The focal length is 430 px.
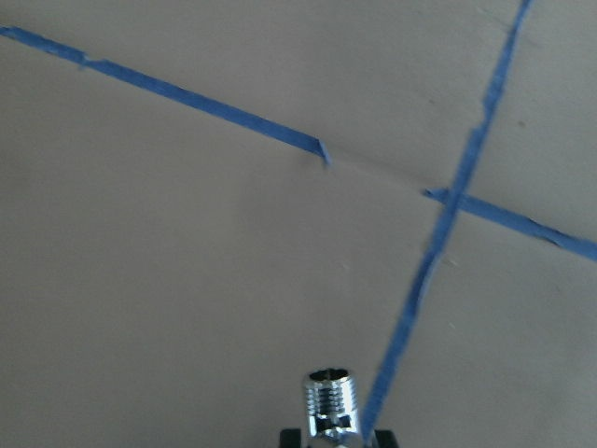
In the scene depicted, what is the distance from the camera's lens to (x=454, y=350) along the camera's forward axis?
0.850 feet

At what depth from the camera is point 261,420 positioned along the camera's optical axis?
27.0cm

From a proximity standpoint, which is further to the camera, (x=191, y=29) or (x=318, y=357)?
(x=191, y=29)

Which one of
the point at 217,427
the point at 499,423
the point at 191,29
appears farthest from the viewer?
the point at 191,29

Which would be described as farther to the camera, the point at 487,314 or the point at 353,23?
the point at 353,23

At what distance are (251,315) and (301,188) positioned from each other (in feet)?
0.290

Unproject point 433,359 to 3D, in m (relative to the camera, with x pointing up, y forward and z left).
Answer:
(-0.083, 0.260, -0.081)

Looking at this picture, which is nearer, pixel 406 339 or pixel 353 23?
pixel 406 339

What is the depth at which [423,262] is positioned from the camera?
0.266 meters

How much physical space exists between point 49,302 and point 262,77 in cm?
21.2

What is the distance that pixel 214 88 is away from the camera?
0.293 m

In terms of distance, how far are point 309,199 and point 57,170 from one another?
0.589ft

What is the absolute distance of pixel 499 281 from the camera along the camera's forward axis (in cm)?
25.9

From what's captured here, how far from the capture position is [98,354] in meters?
0.288

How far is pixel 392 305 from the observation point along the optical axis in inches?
10.48

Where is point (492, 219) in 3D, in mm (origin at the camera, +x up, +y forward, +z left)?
(2, 263, -117)

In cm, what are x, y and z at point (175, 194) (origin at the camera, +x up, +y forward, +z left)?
(1.9, 29.0, 8.3)

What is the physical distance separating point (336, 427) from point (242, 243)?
152 millimetres

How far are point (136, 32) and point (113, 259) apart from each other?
0.524 ft

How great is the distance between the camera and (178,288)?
0.933 ft

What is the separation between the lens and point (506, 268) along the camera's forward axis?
0.259 m

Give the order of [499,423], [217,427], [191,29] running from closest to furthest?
[499,423], [217,427], [191,29]

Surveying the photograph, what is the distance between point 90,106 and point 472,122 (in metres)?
0.259
